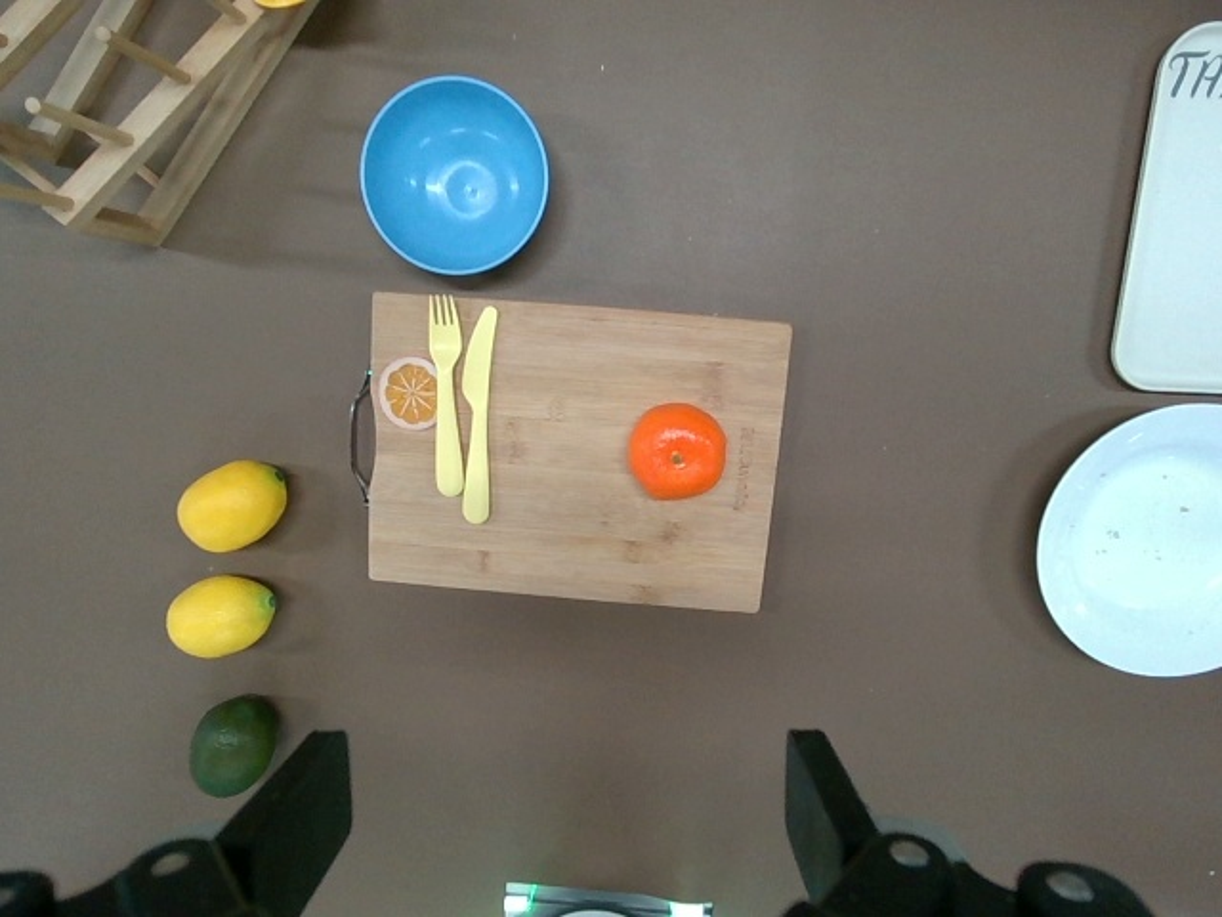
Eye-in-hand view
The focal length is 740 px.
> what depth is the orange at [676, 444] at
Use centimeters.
The orange at [676, 444] sits about 53.1 centimeters away.
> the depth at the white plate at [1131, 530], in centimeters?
Its depth is about 60.5 centimeters.
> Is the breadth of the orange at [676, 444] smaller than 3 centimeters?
nope
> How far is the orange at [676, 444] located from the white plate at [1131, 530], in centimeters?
39.5 centimeters
